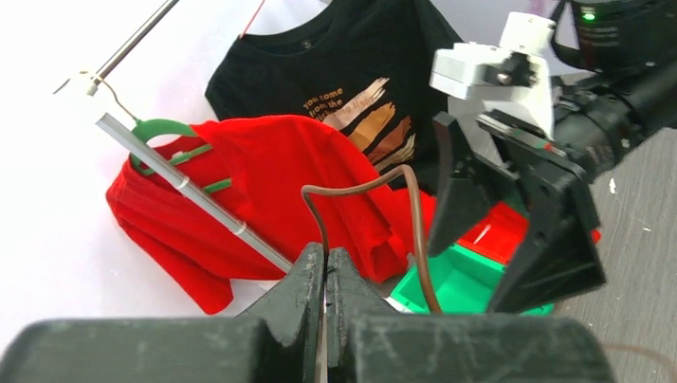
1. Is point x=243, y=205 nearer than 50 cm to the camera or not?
no
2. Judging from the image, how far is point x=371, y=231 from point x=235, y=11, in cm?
52.6 cm
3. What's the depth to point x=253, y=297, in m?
0.860 m
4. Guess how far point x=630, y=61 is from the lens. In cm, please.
25.2 cm
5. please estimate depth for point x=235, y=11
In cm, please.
80.1 cm
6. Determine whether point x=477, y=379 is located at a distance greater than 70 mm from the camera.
no
